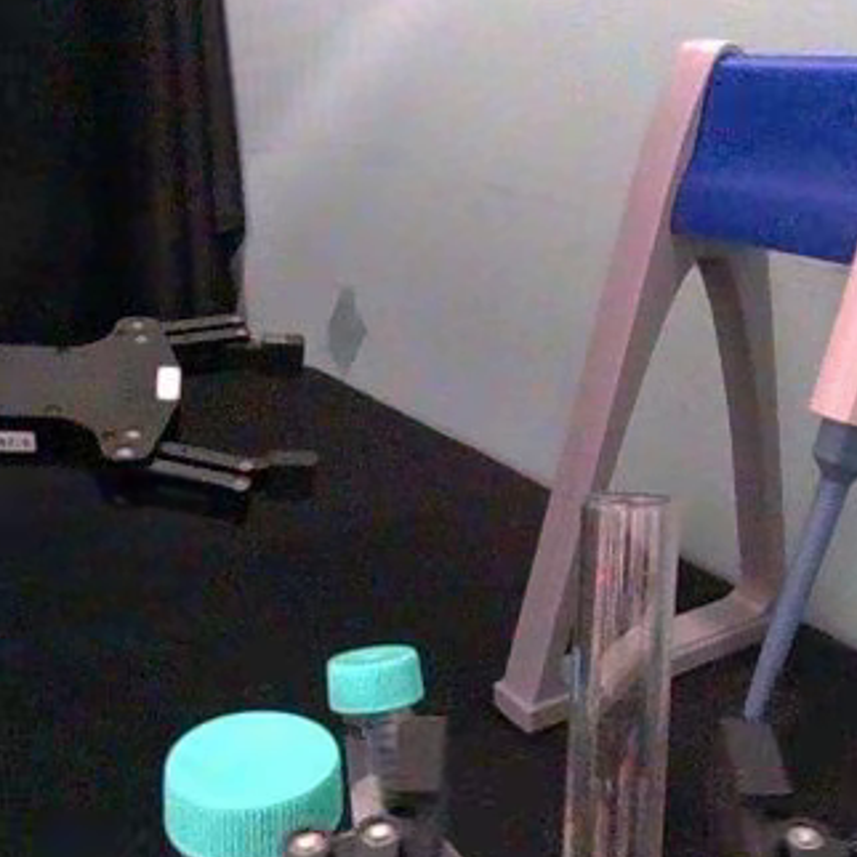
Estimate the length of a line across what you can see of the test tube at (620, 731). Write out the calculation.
Physical span ≈ 1.8 cm
Endpoints: (570, 729), (666, 734)
Span in pixels = √((666 − 570)² + (734 − 729)²) = 96 px
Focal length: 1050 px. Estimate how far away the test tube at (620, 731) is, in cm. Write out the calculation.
Distance = focal length × physical span ÷ span in pixels = 1050 × 1.8 ÷ 96 = 19.7 cm
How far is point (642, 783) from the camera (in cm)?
19.8
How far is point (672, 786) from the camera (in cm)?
40.7
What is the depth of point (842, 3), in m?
0.46
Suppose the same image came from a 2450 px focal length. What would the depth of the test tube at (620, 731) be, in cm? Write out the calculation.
Distance = focal length × physical span ÷ span in pixels = 2450 × 1.8 ÷ 96 = 45.9 cm
